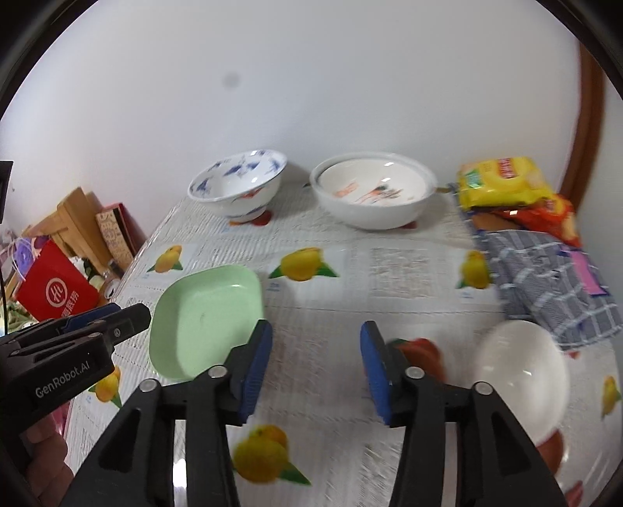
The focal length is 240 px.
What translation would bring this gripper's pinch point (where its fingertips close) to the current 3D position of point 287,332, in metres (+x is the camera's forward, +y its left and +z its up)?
(0.131, 0.033, -0.037)

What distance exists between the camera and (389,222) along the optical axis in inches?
12.48

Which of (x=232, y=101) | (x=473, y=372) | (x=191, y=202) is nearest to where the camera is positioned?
(x=473, y=372)

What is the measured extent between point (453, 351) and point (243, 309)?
24.0 centimetres

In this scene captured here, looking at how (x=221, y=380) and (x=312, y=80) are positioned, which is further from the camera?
(x=312, y=80)

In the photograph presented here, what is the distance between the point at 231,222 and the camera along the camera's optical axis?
417mm

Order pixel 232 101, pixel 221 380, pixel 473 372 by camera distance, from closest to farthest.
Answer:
pixel 221 380 → pixel 473 372 → pixel 232 101

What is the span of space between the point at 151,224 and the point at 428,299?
0.765 metres

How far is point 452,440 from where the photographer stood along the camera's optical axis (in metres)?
0.148

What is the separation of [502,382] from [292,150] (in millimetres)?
507

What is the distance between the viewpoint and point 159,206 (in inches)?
22.38

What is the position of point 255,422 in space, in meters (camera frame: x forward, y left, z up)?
(0.193, 0.060, -0.152)

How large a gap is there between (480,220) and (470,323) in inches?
8.08

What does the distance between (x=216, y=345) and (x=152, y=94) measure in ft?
1.798

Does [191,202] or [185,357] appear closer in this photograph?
[185,357]

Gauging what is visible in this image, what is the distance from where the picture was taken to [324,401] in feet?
0.672

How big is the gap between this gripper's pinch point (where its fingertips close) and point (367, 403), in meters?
0.125

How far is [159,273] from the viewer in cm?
34.7

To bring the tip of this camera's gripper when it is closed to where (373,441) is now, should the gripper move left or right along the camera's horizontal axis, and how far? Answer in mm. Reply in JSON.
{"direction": "right", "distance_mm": 50}

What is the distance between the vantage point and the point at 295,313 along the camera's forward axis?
0.276m

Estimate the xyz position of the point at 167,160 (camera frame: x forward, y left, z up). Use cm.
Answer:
(46.7, 36.6, 25.8)

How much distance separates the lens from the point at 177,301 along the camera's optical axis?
0.275m

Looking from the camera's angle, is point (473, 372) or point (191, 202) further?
point (191, 202)

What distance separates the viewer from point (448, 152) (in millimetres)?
390

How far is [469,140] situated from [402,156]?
0.157m

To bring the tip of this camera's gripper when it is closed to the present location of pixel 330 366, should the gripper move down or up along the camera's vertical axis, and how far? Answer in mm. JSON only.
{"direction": "down", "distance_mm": 64}

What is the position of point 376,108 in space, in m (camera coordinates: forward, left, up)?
(0.359, -0.109, 0.286)
